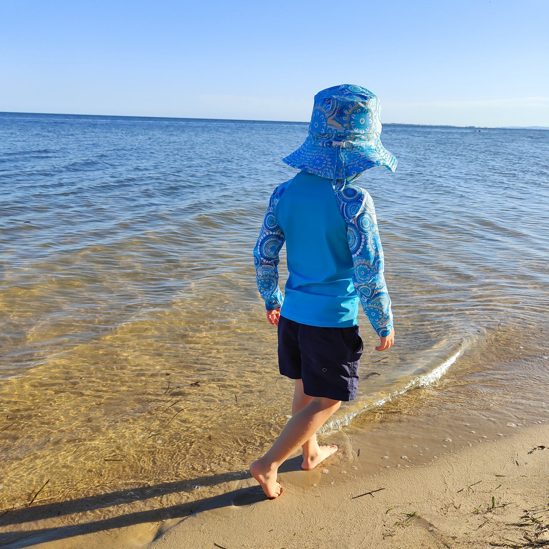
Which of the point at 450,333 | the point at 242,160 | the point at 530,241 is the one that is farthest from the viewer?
the point at 242,160

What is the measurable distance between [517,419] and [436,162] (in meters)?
23.4

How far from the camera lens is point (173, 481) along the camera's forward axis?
8.41 feet

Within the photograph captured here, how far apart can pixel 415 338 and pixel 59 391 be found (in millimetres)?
3102

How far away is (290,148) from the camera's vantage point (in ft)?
107

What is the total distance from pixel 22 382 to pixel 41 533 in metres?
1.67

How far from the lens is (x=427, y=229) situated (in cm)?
910

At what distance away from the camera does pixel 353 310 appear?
2156mm

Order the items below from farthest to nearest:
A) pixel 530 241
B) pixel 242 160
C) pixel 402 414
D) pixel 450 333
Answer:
1. pixel 242 160
2. pixel 530 241
3. pixel 450 333
4. pixel 402 414

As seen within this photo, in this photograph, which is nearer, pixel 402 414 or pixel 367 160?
pixel 367 160

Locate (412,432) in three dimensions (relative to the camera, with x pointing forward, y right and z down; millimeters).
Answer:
(2971, 869, 990)

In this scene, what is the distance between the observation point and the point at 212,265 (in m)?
6.56

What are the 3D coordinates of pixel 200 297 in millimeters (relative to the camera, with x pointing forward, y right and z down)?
(5406, -843, 261)

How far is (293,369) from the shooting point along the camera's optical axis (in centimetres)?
234

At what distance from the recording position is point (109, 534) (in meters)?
2.19

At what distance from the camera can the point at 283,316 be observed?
2275 millimetres

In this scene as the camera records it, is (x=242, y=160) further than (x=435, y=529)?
Yes

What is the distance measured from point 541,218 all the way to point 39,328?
1019cm

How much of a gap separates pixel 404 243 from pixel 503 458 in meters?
5.60

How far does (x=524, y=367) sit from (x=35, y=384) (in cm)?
389

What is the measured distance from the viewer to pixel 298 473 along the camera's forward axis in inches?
102

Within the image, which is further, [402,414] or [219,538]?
[402,414]

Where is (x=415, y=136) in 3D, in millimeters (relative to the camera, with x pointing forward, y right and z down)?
(63594, 19006, -18495)
